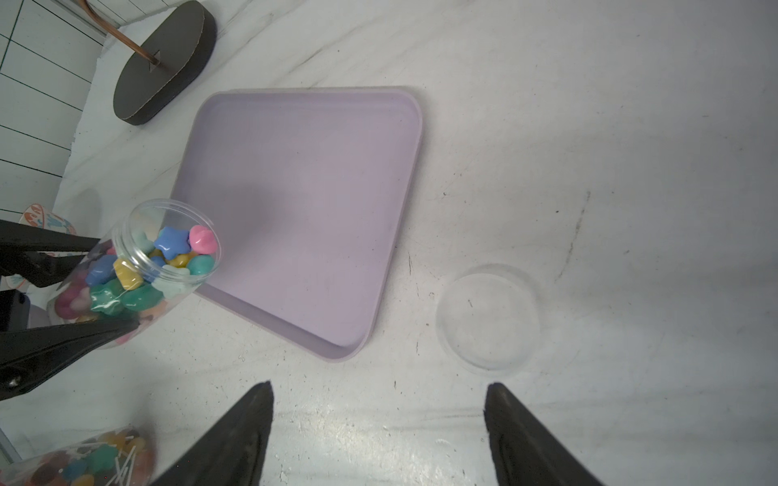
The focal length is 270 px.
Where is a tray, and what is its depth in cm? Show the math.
Position in the image: (302, 201)
Opposite edges: (256, 323), (316, 90)
Size in pixels = √((316 - 256)² + (323 - 90)²) = 241 px
True size ≈ 23.2 cm
Depth = focal length × true size / size in pixels = 270 × 23.2 / 241 = 26.0 cm
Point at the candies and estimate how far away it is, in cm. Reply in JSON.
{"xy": [173, 252], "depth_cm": 19.2}
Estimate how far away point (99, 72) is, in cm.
54.6
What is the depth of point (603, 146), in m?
0.181
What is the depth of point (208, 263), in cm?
20.5
